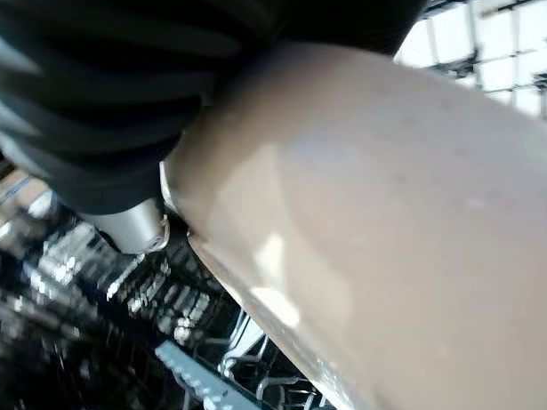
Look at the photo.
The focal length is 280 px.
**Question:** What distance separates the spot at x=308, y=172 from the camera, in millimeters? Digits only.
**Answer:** 71

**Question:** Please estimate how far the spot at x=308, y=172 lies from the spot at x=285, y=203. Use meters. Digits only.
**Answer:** 0.009

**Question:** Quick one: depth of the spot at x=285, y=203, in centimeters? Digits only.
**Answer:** 7.2

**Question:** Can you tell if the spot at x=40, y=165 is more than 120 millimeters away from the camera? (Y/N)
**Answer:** N

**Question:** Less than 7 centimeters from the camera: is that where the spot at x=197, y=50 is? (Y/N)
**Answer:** Y

